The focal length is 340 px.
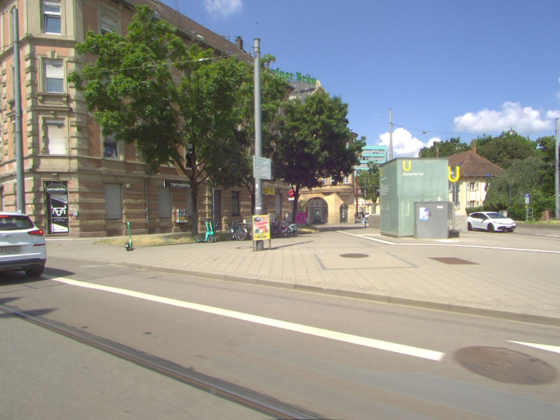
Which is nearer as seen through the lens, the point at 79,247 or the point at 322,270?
the point at 322,270

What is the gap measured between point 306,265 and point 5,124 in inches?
1038

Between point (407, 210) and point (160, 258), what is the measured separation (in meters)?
12.5

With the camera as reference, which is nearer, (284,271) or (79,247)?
(284,271)

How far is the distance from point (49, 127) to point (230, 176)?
11.3 meters

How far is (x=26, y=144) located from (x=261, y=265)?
21.0m

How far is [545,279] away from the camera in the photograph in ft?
22.6

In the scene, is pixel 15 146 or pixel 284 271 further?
pixel 15 146

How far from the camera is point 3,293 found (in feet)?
23.5

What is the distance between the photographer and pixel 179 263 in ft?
33.3

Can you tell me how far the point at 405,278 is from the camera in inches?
284

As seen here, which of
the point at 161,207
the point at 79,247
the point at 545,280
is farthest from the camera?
the point at 161,207

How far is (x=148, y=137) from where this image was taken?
18449 mm

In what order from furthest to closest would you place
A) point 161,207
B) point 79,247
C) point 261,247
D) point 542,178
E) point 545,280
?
point 542,178 > point 161,207 > point 79,247 > point 261,247 > point 545,280

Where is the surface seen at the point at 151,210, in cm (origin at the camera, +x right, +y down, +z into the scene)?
(-948, 4, 2623)

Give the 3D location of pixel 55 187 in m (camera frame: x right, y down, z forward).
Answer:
(-13.73, -1.31, 22.12)

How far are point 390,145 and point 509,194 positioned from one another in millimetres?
24090

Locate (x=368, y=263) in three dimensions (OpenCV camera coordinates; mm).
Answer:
(2423, 1399, 9205)

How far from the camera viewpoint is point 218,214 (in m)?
31.8

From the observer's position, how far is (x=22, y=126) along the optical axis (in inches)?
831

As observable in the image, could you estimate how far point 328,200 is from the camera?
4874 centimetres

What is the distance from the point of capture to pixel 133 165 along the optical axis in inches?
990

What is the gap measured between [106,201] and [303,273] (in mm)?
19973
